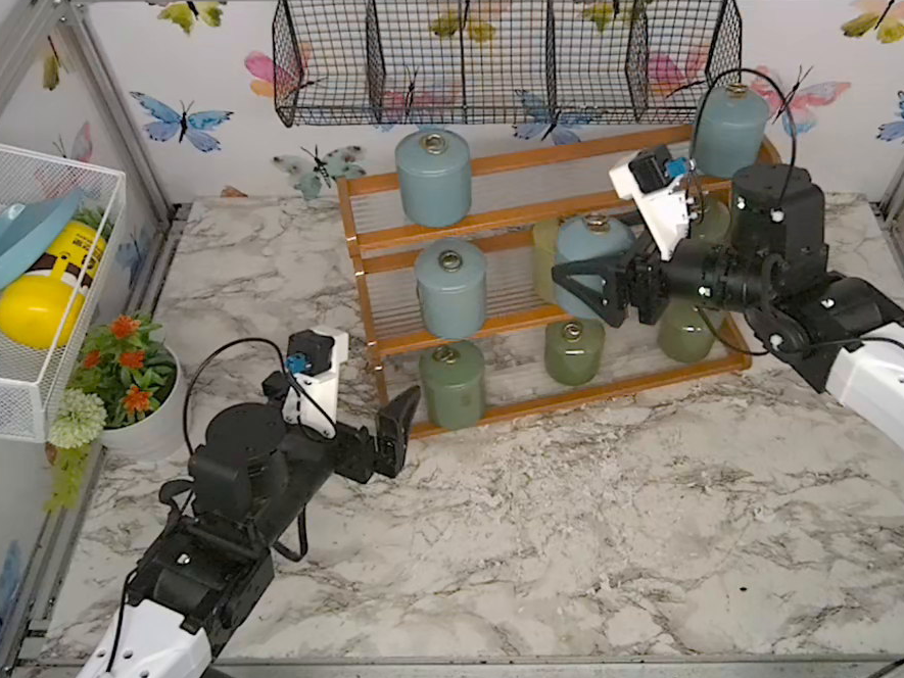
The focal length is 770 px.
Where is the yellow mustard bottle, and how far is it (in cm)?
(41, 307), 71.0 cm
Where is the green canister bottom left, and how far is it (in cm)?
(453, 371), 92.1 cm
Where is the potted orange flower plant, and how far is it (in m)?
(124, 396), 0.864 m
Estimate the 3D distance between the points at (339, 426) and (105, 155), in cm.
67.0
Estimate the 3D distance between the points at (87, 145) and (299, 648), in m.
0.73
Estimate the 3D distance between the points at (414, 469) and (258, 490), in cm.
39.3
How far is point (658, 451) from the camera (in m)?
0.97
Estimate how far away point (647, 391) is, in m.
1.02
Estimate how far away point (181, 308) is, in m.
1.12
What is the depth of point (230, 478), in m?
0.54
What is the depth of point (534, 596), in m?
0.86
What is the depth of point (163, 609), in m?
0.53
